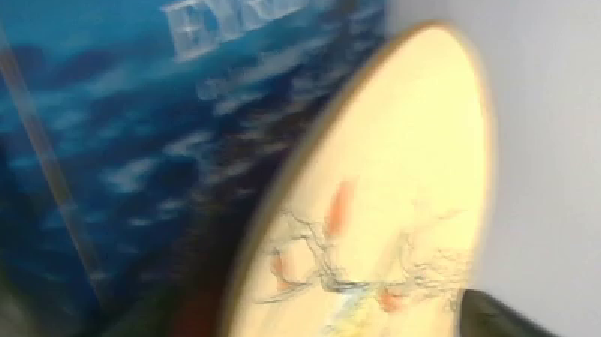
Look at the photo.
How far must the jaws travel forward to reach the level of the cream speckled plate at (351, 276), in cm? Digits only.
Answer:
4.6
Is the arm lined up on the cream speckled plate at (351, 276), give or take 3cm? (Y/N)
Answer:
N.
